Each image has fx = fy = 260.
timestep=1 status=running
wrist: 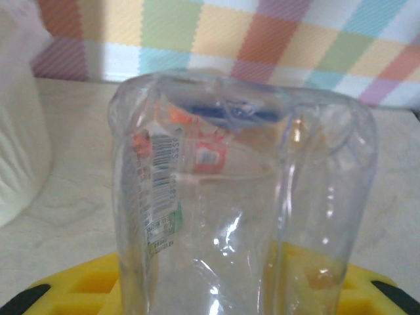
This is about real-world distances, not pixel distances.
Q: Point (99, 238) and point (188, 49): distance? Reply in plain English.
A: About 33.3 cm, straight-line.
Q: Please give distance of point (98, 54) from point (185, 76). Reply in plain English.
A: My estimate is 15.4 cm.
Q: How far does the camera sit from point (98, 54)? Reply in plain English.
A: Close to 42.7 cm.
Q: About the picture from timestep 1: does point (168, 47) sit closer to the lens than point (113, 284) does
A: No.
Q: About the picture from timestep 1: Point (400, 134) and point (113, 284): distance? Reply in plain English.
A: They're about 75.8 cm apart.
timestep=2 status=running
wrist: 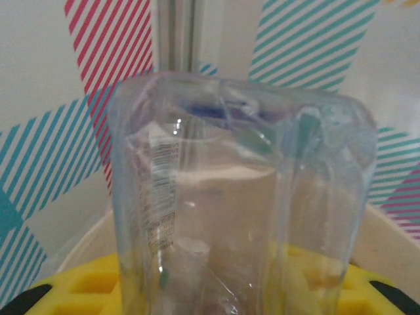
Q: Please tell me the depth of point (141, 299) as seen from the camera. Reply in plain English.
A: 5.9 cm from the camera.
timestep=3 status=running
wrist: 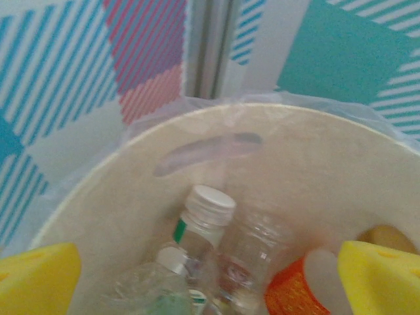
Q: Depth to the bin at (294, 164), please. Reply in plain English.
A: Somewhere near 21.4 cm.
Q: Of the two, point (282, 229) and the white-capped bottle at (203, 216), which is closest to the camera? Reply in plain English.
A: The white-capped bottle at (203, 216) is closest.
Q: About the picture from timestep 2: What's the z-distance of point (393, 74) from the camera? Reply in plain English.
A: Looks like 20.2 cm.
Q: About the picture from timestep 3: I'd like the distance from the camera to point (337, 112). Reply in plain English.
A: Point (337, 112) sits about 17.7 cm away.
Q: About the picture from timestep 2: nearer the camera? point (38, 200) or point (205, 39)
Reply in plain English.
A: Point (38, 200) sits closer.
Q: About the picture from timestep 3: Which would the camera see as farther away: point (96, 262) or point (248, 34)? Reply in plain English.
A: Point (248, 34).
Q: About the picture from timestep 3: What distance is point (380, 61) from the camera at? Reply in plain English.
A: Somewhere near 20.2 cm.
